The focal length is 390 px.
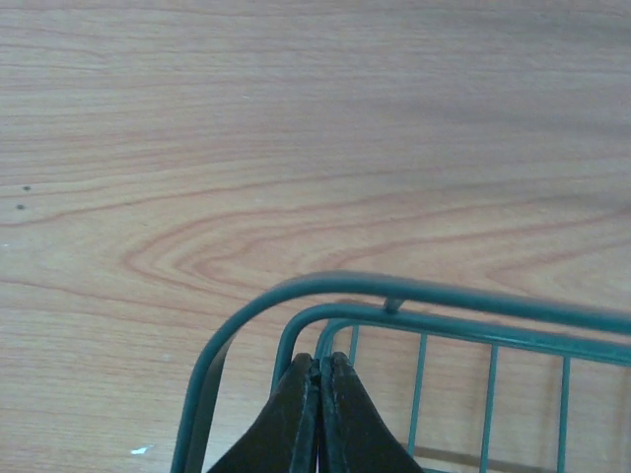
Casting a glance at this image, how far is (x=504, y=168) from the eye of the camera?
172mm

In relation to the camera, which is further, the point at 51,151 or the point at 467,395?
the point at 51,151

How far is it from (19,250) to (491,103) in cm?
23.5

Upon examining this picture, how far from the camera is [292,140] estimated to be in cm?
18.0

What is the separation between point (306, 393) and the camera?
0.07m

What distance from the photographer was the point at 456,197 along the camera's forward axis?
17.3 centimetres

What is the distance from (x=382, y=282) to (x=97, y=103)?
16.2cm

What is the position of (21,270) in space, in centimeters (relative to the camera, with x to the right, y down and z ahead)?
(-14.3, 1.7, 18.5)

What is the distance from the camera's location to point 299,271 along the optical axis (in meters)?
0.18

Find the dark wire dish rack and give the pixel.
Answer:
(394, 297)

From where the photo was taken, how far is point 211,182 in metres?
0.18

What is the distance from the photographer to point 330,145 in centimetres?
17.8

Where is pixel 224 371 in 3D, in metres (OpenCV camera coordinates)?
(-0.042, 0.063, 0.176)

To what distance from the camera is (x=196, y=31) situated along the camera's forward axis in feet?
0.61

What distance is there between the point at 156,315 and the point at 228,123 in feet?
0.32

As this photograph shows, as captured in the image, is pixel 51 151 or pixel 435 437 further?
pixel 51 151

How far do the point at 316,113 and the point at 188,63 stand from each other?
6.8 centimetres
